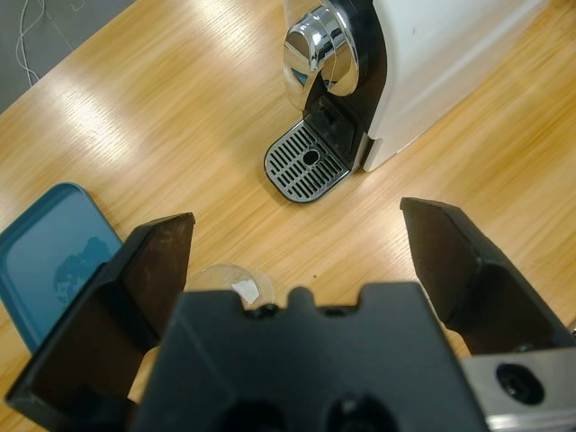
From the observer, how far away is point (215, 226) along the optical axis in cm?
33.0

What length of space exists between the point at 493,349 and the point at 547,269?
0.315 m

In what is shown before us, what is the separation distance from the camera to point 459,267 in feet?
0.270

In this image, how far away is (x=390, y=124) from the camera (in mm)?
205

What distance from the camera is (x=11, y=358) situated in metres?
0.331

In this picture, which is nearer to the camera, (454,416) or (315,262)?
(454,416)

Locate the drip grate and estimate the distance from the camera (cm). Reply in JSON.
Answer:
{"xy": [306, 167], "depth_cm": 30.3}

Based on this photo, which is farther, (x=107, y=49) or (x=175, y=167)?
(x=107, y=49)

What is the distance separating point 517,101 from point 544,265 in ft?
0.650

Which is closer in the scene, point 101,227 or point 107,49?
point 101,227

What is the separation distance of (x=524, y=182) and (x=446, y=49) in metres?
0.236

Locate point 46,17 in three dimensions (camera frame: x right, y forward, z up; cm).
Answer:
(-130.8, 132.0, 113.9)

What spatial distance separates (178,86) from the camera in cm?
35.7

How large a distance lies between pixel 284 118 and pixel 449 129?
0.659ft

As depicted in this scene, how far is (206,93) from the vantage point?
35.2cm

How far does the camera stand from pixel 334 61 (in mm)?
156

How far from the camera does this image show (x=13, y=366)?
1.078 ft

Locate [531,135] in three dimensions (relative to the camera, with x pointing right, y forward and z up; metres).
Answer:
(0.282, 0.312, 0.116)
